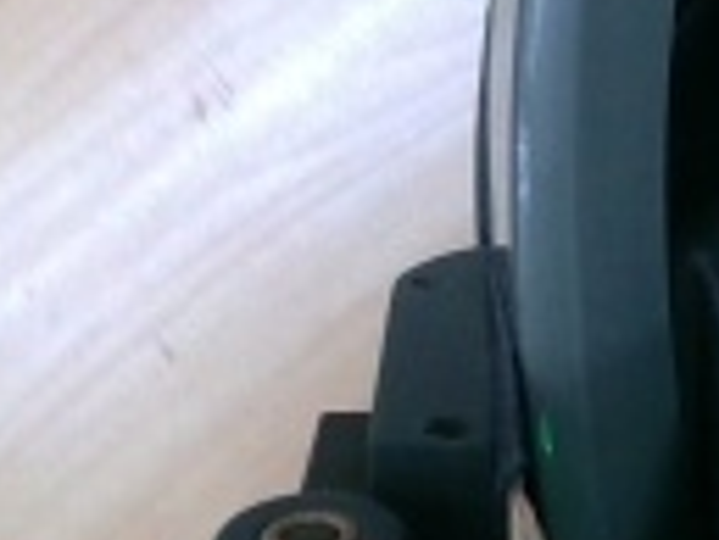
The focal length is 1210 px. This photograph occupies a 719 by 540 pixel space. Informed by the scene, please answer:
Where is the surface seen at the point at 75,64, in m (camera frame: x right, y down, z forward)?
(-0.090, -0.066, 0.403)

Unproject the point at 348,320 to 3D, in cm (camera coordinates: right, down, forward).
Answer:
(-0.2, 1.6, 39.3)

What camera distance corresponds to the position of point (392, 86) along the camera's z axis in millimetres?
388

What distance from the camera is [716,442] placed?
8.9 cm

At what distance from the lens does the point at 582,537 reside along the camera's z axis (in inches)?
3.62

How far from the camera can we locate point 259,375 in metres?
0.398

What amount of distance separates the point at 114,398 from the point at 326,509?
0.338 metres

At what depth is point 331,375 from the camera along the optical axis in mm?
395

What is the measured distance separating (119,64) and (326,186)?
0.253ft

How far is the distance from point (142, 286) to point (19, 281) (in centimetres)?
4.1

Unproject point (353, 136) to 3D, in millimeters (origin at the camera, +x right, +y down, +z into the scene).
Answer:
(-1, -42, 391)

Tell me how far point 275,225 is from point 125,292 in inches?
2.13

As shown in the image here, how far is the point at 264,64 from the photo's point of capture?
1.292 feet

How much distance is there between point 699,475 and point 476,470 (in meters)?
0.022

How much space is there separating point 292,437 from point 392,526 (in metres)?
0.325

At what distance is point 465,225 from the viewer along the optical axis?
38.7cm

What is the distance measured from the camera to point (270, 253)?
39.6 cm

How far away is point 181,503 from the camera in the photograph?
0.404 metres
